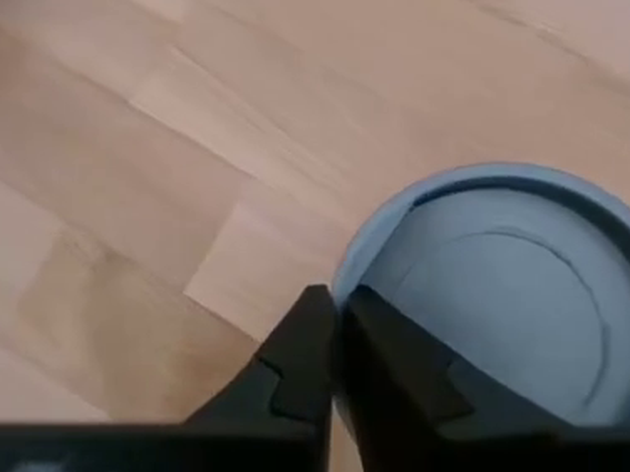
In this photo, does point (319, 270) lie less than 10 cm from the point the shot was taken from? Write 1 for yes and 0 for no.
0

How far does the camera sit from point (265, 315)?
about 18.5 cm

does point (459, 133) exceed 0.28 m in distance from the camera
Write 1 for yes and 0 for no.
0

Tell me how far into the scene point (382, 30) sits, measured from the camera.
about 19.2 cm

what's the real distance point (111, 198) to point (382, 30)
about 11.4 cm

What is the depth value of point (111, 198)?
about 18.8 cm

